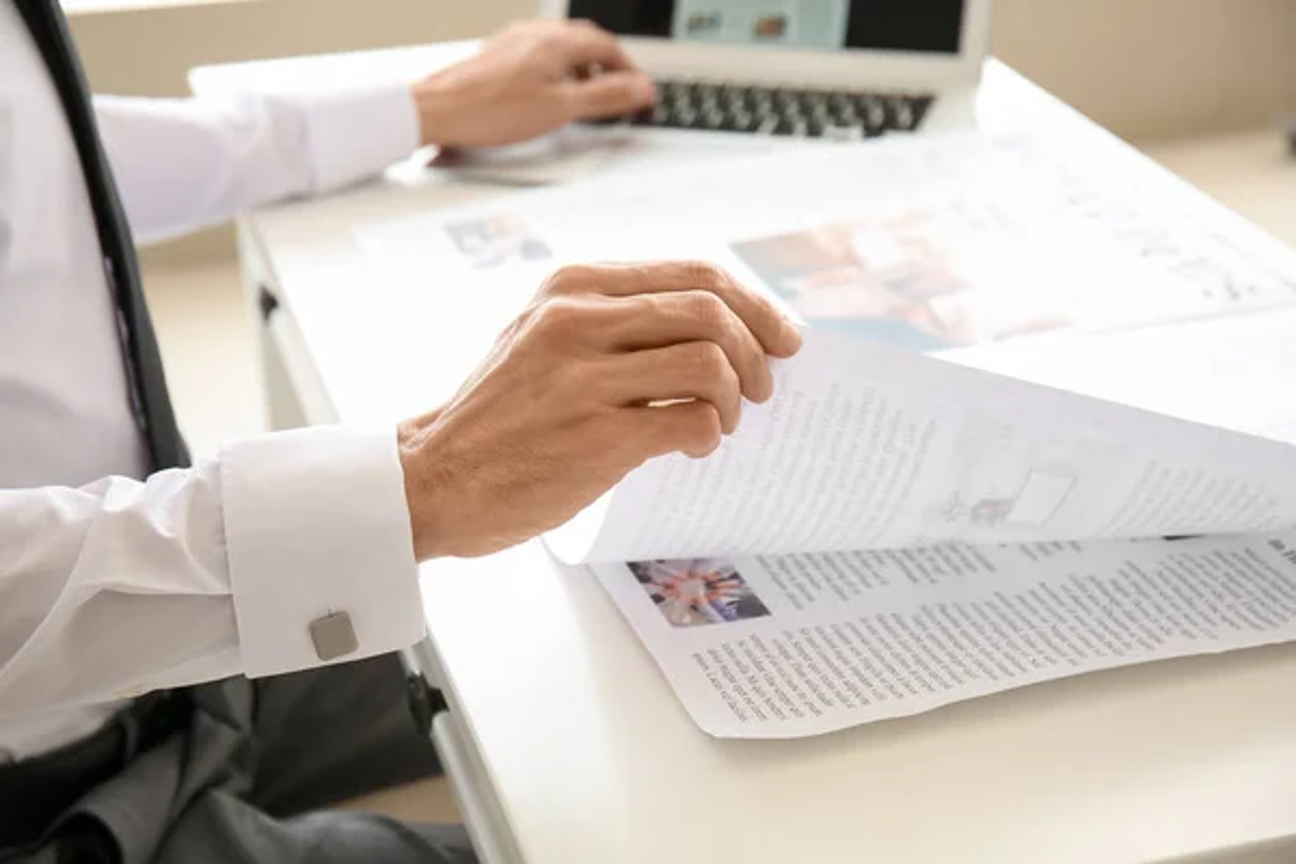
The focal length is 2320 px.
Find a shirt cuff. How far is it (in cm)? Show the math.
Pixel: (318, 545)
Edges: (307, 428), (322, 664)
Span in the image = √((322 − 307)² + (664 − 428)²) = 236 px
True span ≈ 10.0 cm
Distance from the camera = focal length × true span / span in the image = 2320 × 10.0 / 236 = 98.3 cm
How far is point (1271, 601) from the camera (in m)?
1.01
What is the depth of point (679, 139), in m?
1.47
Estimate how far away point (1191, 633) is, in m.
0.99
